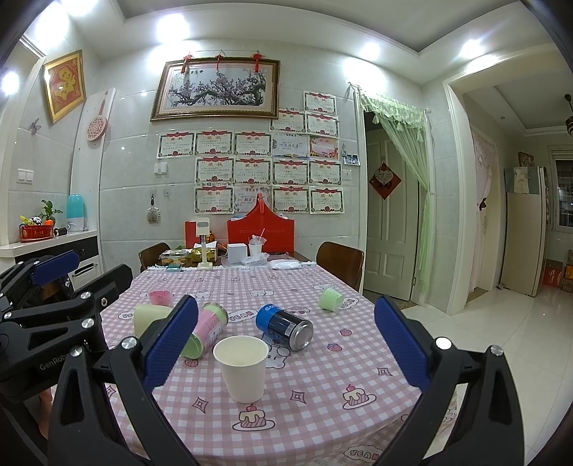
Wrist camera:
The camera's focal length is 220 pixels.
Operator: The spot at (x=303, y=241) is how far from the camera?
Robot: ~165.2cm
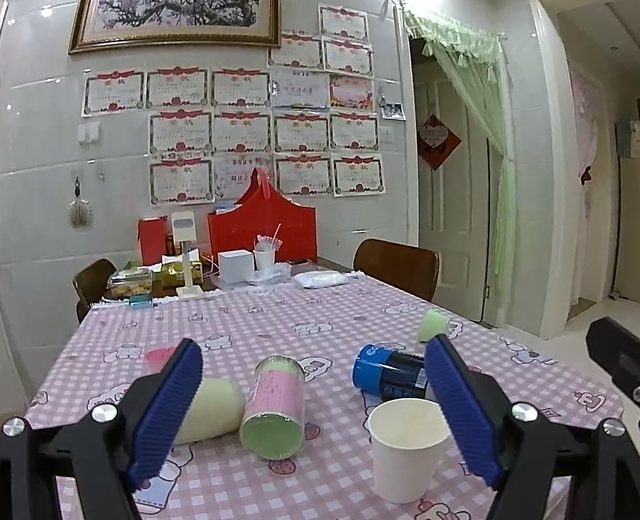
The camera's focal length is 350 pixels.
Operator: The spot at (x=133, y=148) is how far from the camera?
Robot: ~124.1cm
